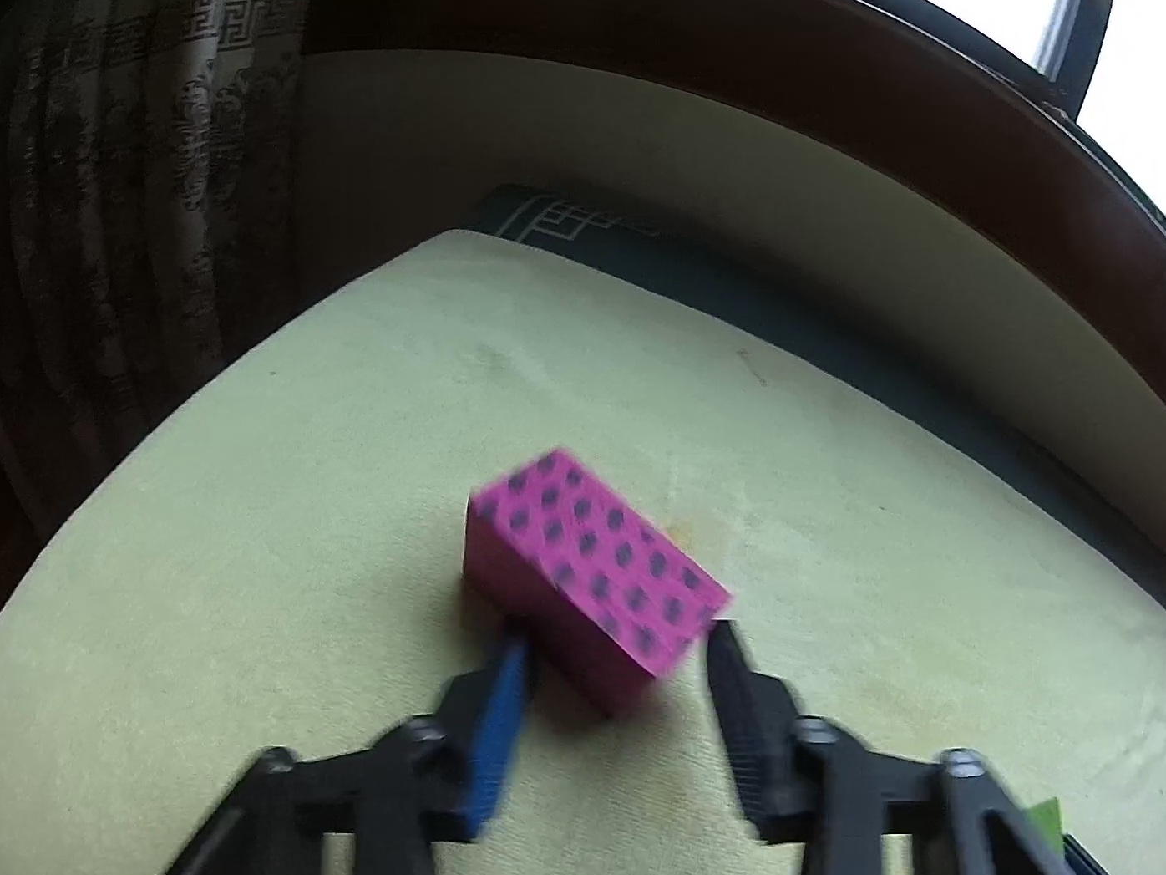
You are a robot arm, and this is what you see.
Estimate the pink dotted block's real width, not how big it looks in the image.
Measured across, the pink dotted block comes to 34 millimetres.

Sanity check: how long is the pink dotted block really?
The object referred to as the pink dotted block is roughly 54 millimetres long.

